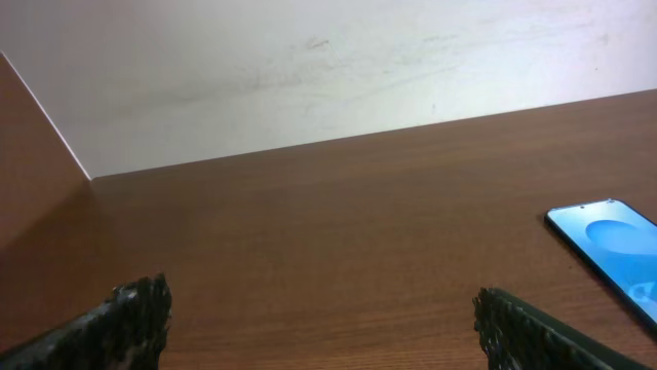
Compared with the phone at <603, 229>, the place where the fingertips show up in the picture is lower.
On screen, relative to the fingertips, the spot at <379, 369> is lower.
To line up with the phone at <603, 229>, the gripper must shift right.
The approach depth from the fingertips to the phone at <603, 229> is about 190 millimetres.
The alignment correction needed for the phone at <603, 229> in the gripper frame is 258 millimetres right and 101 millimetres down.
